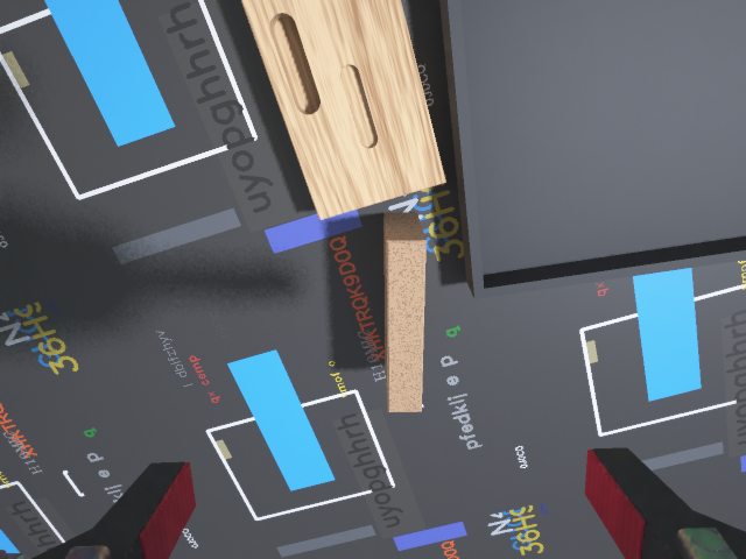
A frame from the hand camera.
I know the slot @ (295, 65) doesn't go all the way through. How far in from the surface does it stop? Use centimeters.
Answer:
1.0
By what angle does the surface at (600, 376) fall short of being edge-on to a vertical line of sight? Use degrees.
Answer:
90
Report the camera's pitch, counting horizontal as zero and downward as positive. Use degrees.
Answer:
68
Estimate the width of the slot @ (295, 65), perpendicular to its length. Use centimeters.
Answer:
1.0
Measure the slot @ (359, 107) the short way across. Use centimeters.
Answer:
0.7
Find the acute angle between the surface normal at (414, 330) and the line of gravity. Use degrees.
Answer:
0
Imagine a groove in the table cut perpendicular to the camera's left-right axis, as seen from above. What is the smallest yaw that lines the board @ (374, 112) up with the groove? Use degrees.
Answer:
17
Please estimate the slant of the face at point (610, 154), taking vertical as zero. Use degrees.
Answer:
90
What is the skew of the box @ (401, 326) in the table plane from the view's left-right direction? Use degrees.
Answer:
89
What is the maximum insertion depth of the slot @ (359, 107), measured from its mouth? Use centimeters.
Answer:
0.3
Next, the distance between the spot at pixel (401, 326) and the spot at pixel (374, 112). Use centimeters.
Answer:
8.6
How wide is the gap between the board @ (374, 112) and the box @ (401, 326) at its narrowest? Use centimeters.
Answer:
1.0
